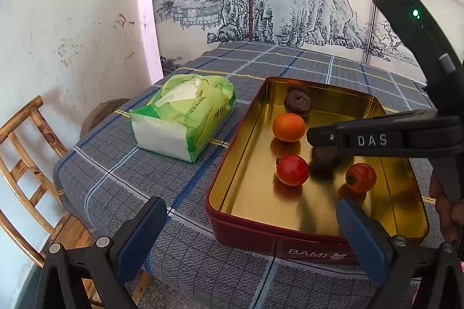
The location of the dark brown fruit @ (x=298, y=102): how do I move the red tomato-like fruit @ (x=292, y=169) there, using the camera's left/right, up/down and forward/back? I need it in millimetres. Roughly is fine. 29 mm to the right; 80 mm up; 100 mm forward
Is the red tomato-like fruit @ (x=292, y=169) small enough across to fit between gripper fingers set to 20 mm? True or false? False
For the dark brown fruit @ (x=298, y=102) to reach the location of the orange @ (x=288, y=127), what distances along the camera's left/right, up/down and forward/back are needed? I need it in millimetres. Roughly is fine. 24 mm to the left; 40 mm down; 54 mm back
